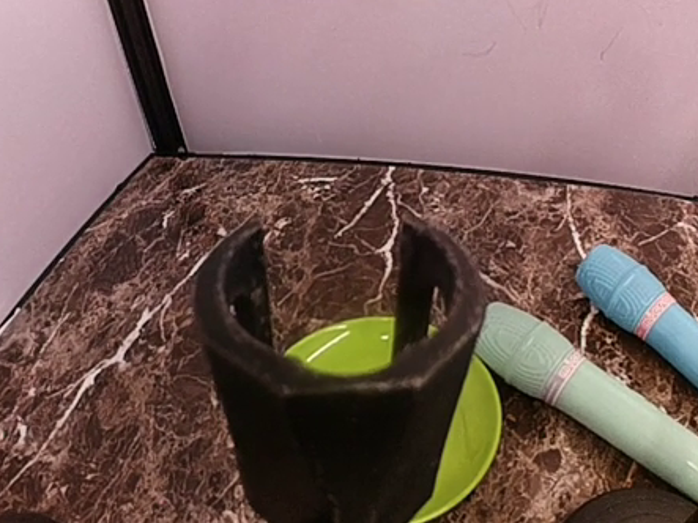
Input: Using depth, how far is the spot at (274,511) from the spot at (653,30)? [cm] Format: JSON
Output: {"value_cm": 52.9}
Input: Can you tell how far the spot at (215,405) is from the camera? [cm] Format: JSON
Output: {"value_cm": 34.6}
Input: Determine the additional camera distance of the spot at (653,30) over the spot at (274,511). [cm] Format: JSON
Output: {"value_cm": 34.9}
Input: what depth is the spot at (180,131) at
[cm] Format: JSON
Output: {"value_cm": 68.7}
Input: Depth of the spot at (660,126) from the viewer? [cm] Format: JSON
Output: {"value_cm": 48.7}
